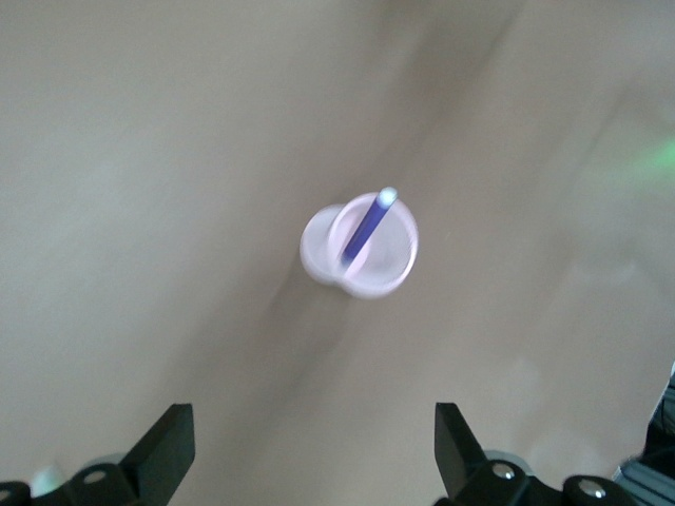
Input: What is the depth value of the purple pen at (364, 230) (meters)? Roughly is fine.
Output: 0.36 meters
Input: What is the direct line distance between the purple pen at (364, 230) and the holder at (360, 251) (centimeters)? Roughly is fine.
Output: 3 centimeters
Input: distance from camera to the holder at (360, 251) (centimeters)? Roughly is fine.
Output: 39 centimeters
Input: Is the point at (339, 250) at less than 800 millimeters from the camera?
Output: yes
